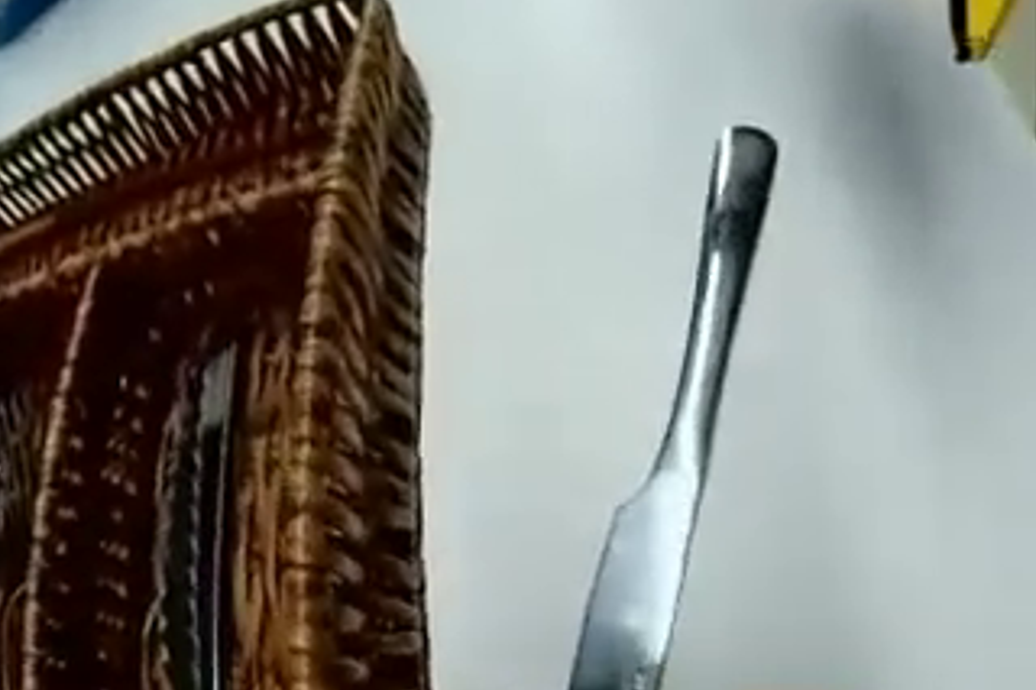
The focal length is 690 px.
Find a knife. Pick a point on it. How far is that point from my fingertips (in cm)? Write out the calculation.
Where the fingertips would meet: at (570, 688), depth ≈ 12.4 cm
Knife: at (623, 649), depth ≈ 14.5 cm
Ahead = object depth − fingertip depth = 14.5 − 12.4 = 2.1 cm
Right of the fingertips ≈ 1.1 cm
Down from the fingertips ≈ -0.1 cm
Distance = √(ahead² + right² + down²) = √(2.1² + 1.1² + (-0.1)²) = 2.4 cm
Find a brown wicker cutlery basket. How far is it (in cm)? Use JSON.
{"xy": [124, 575], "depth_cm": 15.1}
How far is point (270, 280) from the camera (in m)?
0.18
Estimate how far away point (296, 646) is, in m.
0.10
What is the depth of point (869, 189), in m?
0.18
